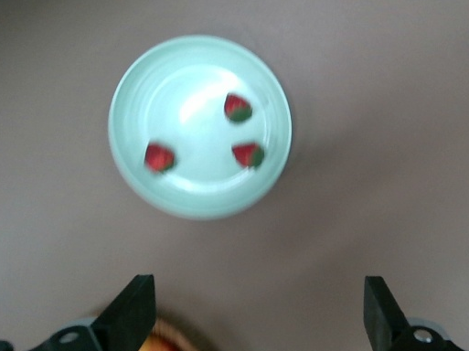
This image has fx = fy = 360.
What's the remaining forward stroke to the pale mint-green plate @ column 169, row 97? Answer in a sentence. I'd say 0.243 m.
How far away is the red strawberry @ column 249, row 154 from the hand's fingertips? Tell me briefly. 0.238 m in a straight line.
How far laterally do the gripper fingers have to travel to be aligned with the pale mint-green plate? Tell me briefly. For the pale mint-green plate: 0.118 m to the left.
